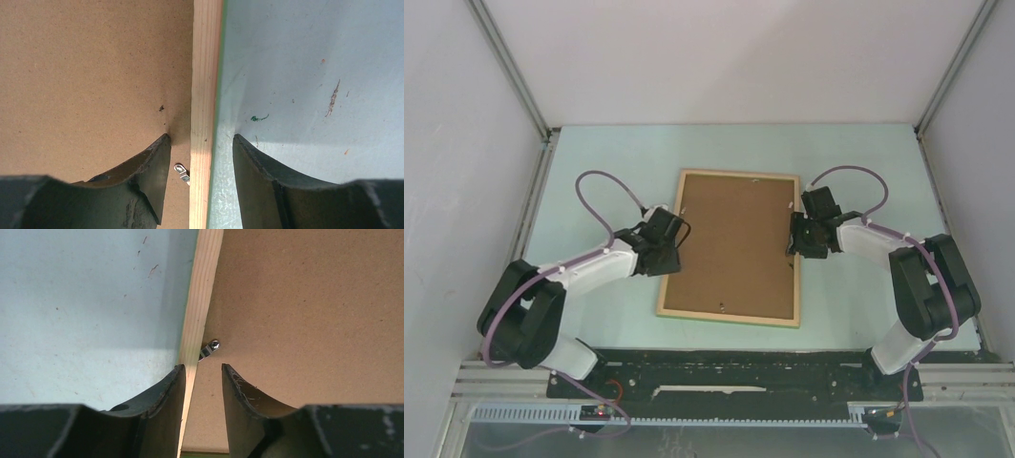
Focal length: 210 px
the brown board @ [310, 301] distance (gripper tips) (inches)	3.9
